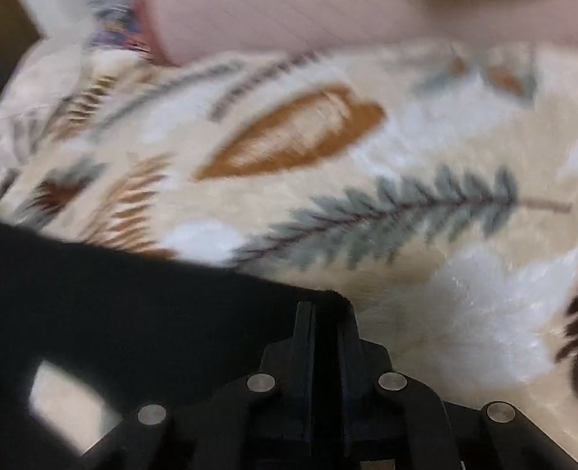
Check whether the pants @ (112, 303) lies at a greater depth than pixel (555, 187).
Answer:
yes
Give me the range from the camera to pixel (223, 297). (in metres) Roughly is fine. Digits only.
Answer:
0.21
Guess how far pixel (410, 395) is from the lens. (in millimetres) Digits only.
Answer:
69
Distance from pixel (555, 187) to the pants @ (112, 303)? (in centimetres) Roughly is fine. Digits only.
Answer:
31
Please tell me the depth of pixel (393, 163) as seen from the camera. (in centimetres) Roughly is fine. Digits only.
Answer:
24
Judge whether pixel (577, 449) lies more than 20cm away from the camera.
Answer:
no
